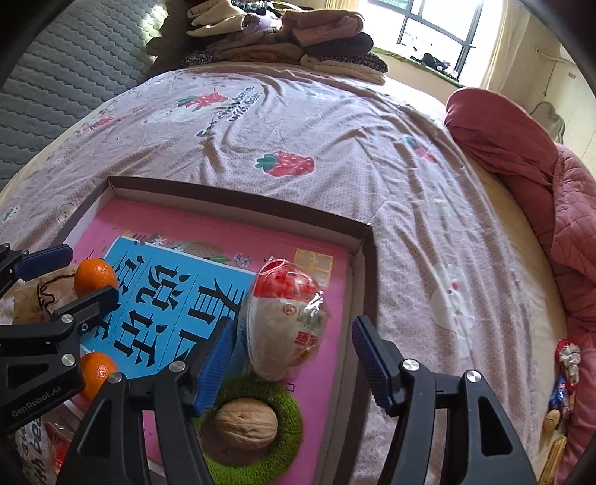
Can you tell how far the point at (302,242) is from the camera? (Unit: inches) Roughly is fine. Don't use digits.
Eight inches.

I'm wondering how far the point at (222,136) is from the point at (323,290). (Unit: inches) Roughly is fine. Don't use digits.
Ten inches.

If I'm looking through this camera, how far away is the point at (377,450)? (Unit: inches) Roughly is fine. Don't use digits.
Four inches.

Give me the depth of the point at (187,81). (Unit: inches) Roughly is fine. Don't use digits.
Seventeen inches.

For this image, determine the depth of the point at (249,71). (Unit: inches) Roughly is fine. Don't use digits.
Twenty inches.

